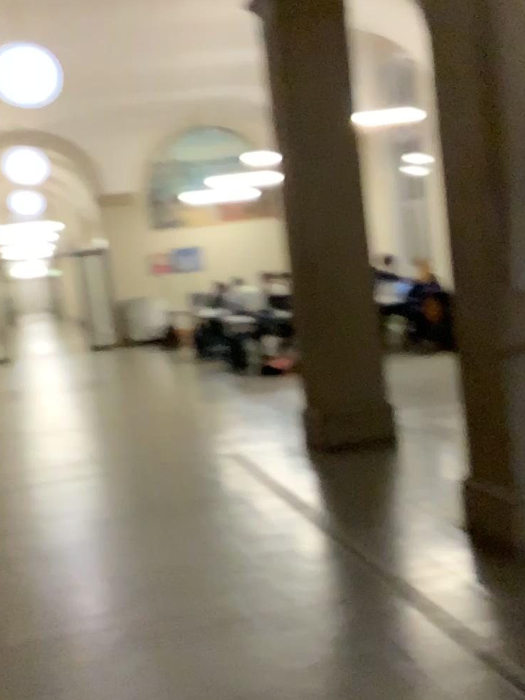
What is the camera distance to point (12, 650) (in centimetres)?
441

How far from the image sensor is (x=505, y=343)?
486 cm

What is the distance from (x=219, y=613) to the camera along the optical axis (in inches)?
182

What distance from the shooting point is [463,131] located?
502 centimetres
